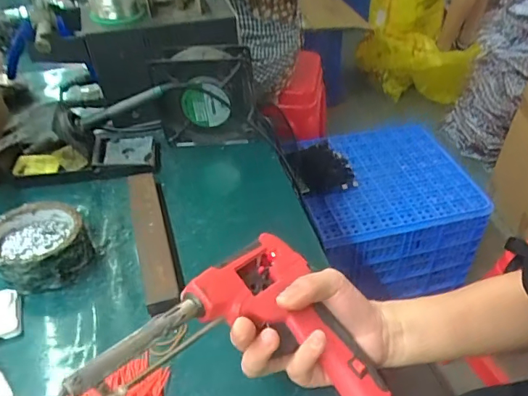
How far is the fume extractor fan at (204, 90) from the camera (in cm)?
57.0
